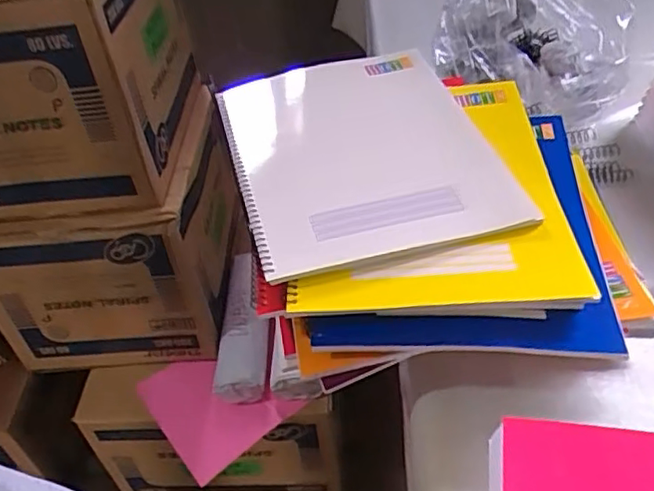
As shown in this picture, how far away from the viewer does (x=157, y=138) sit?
2.774ft

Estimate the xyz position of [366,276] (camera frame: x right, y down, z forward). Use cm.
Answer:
(2.7, 2.2, 42.0)

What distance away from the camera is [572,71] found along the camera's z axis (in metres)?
0.613

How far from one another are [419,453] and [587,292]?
15.6 cm

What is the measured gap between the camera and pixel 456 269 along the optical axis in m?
0.419

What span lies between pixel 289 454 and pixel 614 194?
0.643 m

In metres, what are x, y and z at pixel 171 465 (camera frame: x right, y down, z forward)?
(-0.258, 0.364, 0.998)

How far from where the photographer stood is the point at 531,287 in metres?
0.404

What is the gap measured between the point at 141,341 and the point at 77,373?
145 millimetres

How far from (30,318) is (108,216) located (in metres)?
0.243

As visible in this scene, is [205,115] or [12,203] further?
[205,115]

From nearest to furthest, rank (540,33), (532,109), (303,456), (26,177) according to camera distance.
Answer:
(532,109) → (540,33) → (26,177) → (303,456)

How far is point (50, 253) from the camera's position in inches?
33.35

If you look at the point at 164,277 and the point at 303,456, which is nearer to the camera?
the point at 164,277

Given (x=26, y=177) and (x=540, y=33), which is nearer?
(x=540, y=33)

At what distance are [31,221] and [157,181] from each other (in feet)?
0.591

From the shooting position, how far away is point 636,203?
616 mm

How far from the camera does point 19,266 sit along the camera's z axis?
33.89 inches

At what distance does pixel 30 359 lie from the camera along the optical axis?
985 millimetres

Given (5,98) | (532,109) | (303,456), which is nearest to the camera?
(532,109)

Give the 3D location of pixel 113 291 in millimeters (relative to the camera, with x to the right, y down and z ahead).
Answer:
(-313, 68, 891)

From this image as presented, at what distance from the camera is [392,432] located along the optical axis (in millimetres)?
1239

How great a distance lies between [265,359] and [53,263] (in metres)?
0.335
